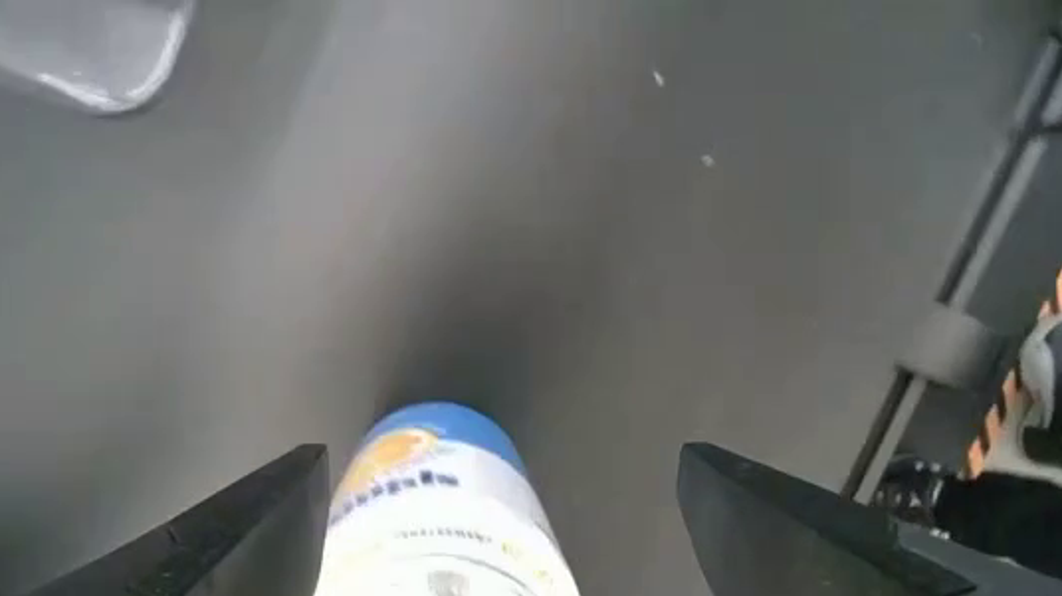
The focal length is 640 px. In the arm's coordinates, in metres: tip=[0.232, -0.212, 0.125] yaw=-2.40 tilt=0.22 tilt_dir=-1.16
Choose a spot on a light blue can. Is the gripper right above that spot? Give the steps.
Light blue can: pixel (436, 565)
Spot straight below the gripper: (446, 364)
Offset right in the picture ≈ -0.011 m
Offset up in the picture ≈ -0.021 m
Picture right, in the arm's axes = (cos(yaw), sin(yaw)) = (cos(-2.40), sin(-2.40)) = (-0.737, -0.675)
Picture up, in the arm's axes = (-sin(yaw), cos(yaw)) = (0.675, -0.737)
Move = offset right × picture right + offset up × picture up = -0.011 × (-0.737, -0.675) + (-0.021) × (0.675, -0.737) = (-0.006, 0.023) m
New position = tip + move = (0.232, -0.212) + (-0.006, 0.023) = (0.226, -0.189) m
Length of the move = √((-0.006)² + 0.023²) = 0.024 m
Lined up (within 0.02 m)? 0.024 ≥ 0.02, so no
